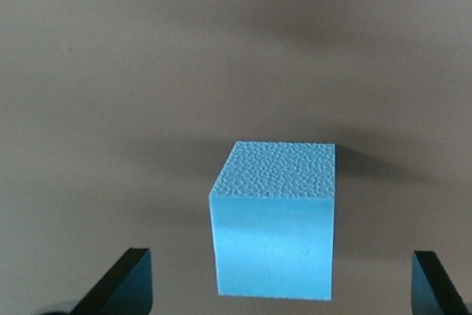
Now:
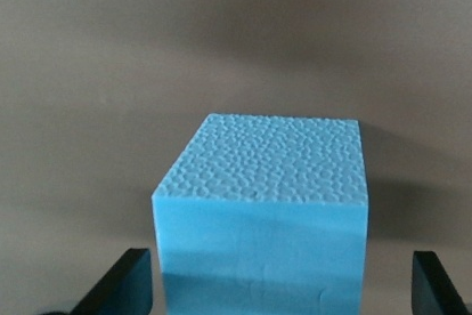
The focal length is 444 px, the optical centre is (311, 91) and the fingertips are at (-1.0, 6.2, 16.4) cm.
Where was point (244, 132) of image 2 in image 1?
[260, 154]
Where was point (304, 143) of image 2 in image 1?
[298, 160]
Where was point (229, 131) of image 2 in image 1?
[250, 154]
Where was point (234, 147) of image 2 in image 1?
[254, 164]
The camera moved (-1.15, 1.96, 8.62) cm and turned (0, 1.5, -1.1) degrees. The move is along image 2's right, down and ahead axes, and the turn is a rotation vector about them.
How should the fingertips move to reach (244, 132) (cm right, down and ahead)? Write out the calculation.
In image 1: (260, 154)
Lens distortion: small
With the camera's turn undone = (260, 154) rotated by (0, -1.5, 1.1) degrees = (247, 153)
Parallax in y = 153 - 132 = 21 px
Pixels from centre = 153 - 91 = 62 px
Depth = (focal length · move down - pixels from centre · move ahead) / parallax = (444 · 1.96 - 62 · 8.62) / 21 = (870.24 - 534.44) / 21 = 335.8 / 21 = 16.0 cm
Right of the camera = (x - centre x) · depth / focal length = (244 - 311) · 16.0 / 444 = -2.4 cm
Down from the camera = (y - centre y) · depth / focal length = (132 - 91) · 16.0 / 444 = 1.5 cm
From the fingertips = (right, down, depth) - fingertips = (-2.4, 1.5, 16.0) - (-1.0, 6.2, 16.4) = (-1.4, -4.7, -0.4) cm
Between the fingers? no
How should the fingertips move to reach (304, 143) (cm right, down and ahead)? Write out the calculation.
In image 1: (298, 160)
Lens distortion: small
With the camera's turn undone = (298, 160) rotated by (0, -1.5, 1.1) degrees = (285, 160)
Parallax in x = 285 - 304 = -19 px
Pixels from centre = 285 - 311 = -26 px
Depth = (focal length · move right - pixels from centre · move ahead) / parallax = (444 · (-1.15) - (-26) · 8.62) / (-19) = (-510.6 - (-224.12)) / (-19) = -286.48 / (-19) = 15.1 cm
Right of the camera = (x - centre x) · depth / focal length = (304 - 311) · 15.1 / 444 = -0.2 cm
Down from the camera = (y - centre y) · depth / focal length = (143 - 91) · 15.1 / 444 = 1.8 cm
From the fingertips = (right, down, depth) - fingertips = (-0.2, 1.8, 15.1) - (-1.0, 6.2, 16.4) = (0.8, -4.4, -1.3) cm
Between the fingers? no
